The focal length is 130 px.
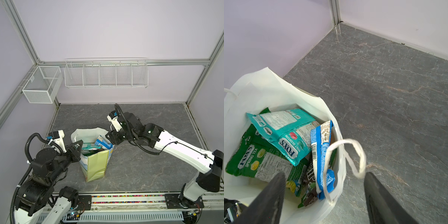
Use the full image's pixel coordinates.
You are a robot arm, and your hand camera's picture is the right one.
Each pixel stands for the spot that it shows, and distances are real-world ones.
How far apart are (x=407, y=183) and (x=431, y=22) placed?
46.8cm

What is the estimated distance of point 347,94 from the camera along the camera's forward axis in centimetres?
48.1

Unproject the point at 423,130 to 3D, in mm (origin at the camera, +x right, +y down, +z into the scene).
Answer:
(251, 49, 393)

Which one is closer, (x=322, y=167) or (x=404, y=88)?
(x=322, y=167)

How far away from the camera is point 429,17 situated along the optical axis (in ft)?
1.414

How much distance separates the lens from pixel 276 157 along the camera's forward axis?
9.67 inches

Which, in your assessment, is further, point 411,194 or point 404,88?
point 404,88

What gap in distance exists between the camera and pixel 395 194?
338 millimetres

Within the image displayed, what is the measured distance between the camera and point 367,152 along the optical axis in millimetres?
388

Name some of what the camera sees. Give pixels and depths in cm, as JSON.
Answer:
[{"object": "blue packet", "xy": [320, 148], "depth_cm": 21.0}, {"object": "green packet", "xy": [251, 159], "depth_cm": 22.1}, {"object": "teal packet", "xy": [282, 128], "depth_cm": 22.3}]

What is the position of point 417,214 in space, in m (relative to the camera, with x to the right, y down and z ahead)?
(0.185, 0.221, 0.317)

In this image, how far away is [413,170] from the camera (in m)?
0.355

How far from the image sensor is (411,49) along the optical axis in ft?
1.715

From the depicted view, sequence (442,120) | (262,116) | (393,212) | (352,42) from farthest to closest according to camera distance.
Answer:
(352,42) → (442,120) → (262,116) → (393,212)

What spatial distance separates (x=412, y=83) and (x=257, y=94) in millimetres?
477

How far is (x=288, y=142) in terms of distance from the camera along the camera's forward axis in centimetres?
21.3

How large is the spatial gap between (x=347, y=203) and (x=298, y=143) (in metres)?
0.233

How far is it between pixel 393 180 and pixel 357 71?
0.367 meters
